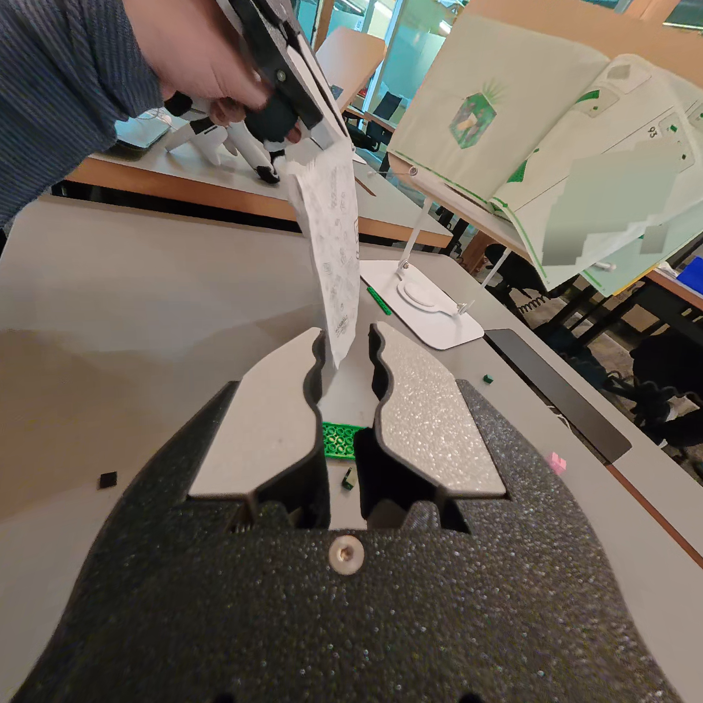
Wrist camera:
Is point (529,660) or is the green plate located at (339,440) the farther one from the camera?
green plate located at (339,440)
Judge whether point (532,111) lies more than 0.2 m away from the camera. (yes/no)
yes
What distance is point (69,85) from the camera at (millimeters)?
168
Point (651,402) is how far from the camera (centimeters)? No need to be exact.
178
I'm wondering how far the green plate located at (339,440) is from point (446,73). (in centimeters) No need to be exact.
50
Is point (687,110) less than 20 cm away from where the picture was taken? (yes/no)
no
